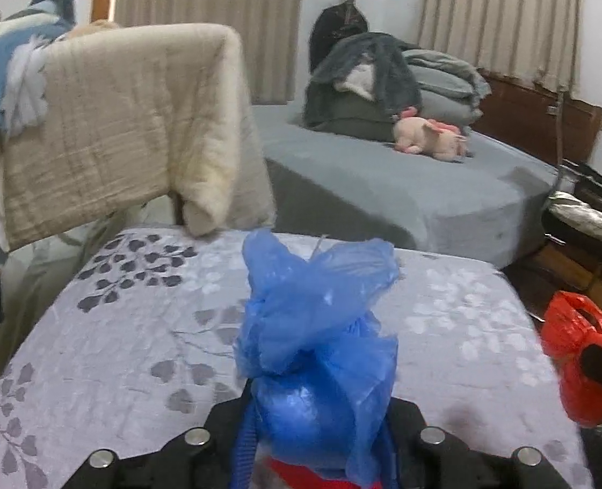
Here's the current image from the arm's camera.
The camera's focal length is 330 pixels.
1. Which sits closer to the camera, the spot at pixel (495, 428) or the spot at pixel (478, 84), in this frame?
the spot at pixel (495, 428)
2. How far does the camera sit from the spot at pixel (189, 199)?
about 0.42 meters
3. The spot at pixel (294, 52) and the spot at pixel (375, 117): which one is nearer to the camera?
the spot at pixel (375, 117)
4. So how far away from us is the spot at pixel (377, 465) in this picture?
about 0.08 meters
